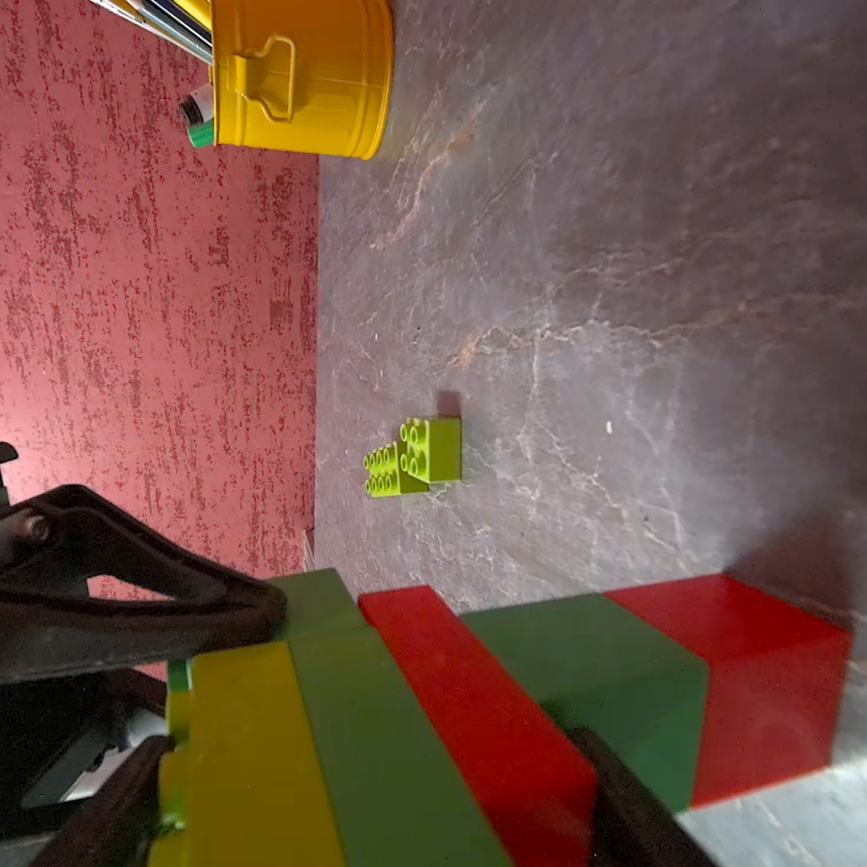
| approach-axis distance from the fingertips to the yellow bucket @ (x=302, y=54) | 0.341 meters |
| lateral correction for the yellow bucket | left |
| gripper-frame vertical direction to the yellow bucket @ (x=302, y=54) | up |
